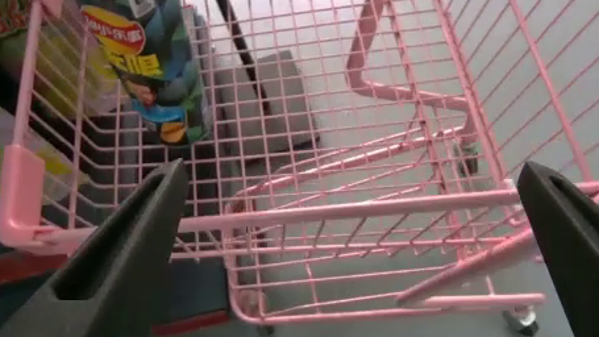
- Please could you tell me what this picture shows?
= It shows a pink metal wire cart holding some packaged items, viewed from above with two dark gripper fingers at the edges.
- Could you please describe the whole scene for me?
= A pink wire cart or basket stands on a pale grey floor, seen from above between two dark gripper fingers. A dark can-shaped snack container with a red and yellow logo sits at the upper left, with other colourful packaging beside it. Small wheels are visible near the bottom of the pink frame.
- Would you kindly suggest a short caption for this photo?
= Gripper above a pink wire cart
- Depth reading at the can located at x=144, y=44, in cm? No need to be exact. Digits only.
= 32
- What's the camera depth reading for pixel x=181, y=134, in cm? No need to be exact. Digits only.
= 43
- please estimate depth for the cart located at x=19, y=203
Use cm. No need to be exact. Digits only.
= 31
- Quick check: how far is the cart located at x=19, y=203 from the can located at x=144, y=44, in cm? No need to be exact. Digits only.
= 14
